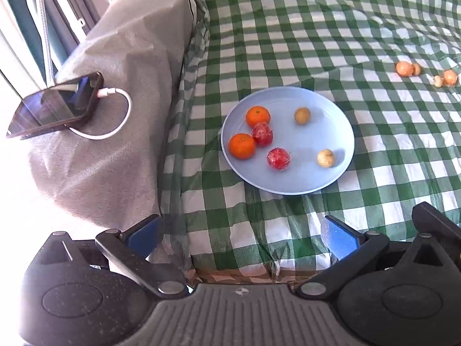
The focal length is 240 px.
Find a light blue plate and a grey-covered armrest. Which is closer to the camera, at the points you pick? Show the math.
Light blue plate: at (319, 181), depth: about 31.5 cm
Grey-covered armrest: at (121, 71), depth: about 28.1 cm
Comparison: 28.1 < 31.5
Answer: grey-covered armrest
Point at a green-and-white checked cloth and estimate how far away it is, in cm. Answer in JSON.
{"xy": [316, 22], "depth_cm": 53.4}
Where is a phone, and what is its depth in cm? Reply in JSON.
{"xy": [56, 107], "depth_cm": 22.2}
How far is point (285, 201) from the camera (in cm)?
31.4
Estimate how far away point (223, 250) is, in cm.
29.1
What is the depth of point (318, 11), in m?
0.532
